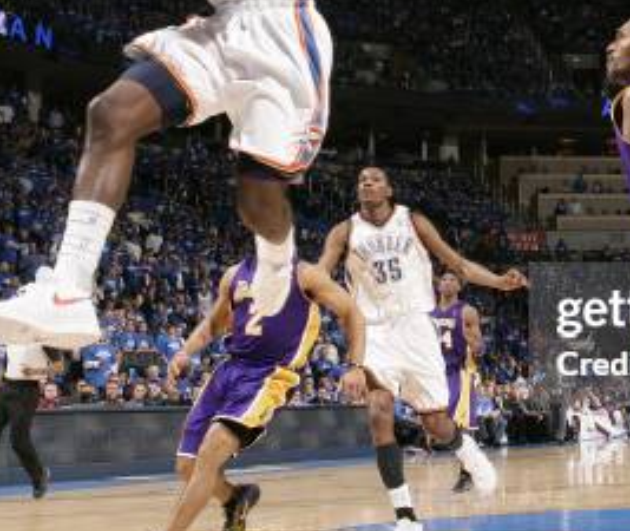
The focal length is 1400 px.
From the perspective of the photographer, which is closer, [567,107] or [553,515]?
[553,515]

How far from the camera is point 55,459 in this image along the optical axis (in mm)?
14520

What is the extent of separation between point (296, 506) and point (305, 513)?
28.6 inches

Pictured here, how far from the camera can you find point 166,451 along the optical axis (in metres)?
16.1

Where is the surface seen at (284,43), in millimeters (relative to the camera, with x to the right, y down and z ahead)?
(-92, -655, 4102)

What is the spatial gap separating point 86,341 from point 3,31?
23368 mm

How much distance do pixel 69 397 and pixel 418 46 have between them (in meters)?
20.5

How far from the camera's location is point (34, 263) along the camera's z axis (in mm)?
20333

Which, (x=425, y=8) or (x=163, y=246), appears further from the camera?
(x=425, y=8)

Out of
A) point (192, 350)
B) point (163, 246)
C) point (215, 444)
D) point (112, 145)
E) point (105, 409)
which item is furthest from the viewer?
point (163, 246)

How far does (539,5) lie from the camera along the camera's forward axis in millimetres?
37416

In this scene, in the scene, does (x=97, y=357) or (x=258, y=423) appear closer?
(x=258, y=423)

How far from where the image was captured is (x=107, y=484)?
547 inches

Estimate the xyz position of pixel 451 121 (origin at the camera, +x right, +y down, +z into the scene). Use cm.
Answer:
(349, -366, 3539)

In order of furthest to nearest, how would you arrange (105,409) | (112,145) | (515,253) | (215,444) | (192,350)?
(515,253) > (105,409) > (192,350) > (215,444) > (112,145)

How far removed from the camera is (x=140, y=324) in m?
19.7

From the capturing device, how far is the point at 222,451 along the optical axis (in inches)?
227

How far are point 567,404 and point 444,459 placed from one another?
225 inches

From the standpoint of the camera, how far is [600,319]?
1071 inches

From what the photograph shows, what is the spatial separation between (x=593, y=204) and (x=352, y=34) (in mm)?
7899

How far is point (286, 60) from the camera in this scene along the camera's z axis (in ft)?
13.4

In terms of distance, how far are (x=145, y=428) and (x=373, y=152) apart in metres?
21.8

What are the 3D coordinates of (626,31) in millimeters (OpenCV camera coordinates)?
(1069, -799, 4698)
